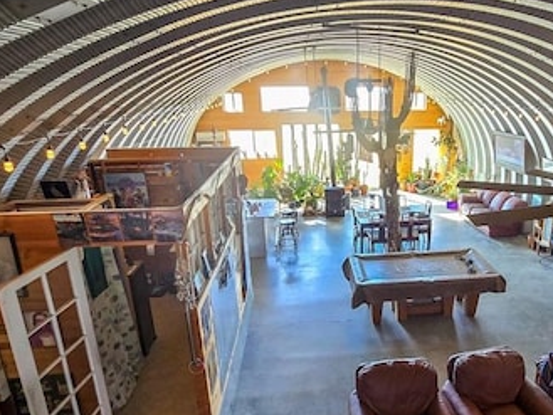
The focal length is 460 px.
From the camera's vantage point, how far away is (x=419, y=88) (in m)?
16.3

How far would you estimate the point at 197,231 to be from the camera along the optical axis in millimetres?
5031

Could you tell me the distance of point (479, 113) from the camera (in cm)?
1307

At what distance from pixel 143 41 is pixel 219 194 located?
225 cm

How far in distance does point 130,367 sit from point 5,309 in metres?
2.46

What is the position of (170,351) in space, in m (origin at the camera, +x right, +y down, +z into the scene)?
(-1.39, 2.01, 6.71)

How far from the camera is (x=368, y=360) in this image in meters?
6.30

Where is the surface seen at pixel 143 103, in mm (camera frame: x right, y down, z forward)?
(-2229, -1826, 8803)

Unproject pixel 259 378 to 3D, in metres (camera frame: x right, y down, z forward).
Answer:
(-0.18, 2.29, 6.20)

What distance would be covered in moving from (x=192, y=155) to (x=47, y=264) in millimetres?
3901

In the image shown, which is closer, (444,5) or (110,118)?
(444,5)

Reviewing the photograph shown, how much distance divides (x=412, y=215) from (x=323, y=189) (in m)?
5.34

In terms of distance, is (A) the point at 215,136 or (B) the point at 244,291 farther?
(A) the point at 215,136

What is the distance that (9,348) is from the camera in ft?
14.5

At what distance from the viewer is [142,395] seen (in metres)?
5.85

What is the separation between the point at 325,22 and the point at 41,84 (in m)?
4.32

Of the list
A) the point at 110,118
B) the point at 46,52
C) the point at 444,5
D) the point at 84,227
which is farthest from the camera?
the point at 110,118

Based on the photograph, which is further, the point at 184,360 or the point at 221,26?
the point at 184,360

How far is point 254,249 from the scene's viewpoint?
1091 centimetres

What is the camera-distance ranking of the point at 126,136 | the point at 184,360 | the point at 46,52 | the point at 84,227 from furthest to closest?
the point at 126,136
the point at 184,360
the point at 84,227
the point at 46,52

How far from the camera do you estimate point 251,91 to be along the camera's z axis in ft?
59.4

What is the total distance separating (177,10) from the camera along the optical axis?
15.6ft

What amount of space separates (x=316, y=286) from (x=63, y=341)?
5.24m
